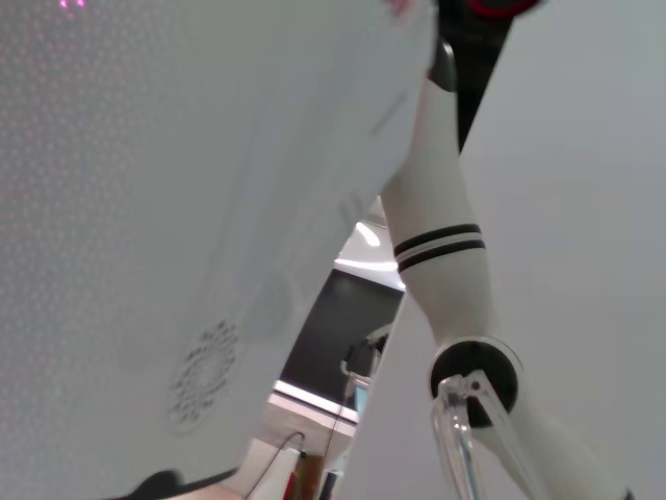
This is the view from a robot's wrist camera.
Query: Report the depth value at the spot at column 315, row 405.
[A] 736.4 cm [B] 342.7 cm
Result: B
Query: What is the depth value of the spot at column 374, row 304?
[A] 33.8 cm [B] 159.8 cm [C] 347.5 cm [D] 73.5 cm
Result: C
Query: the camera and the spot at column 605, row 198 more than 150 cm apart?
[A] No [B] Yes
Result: A
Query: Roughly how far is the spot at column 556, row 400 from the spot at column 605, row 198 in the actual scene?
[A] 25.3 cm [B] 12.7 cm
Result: A
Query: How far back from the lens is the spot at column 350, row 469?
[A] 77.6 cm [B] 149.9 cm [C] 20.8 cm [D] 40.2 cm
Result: A
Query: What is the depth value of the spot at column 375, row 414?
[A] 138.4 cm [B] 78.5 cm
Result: B
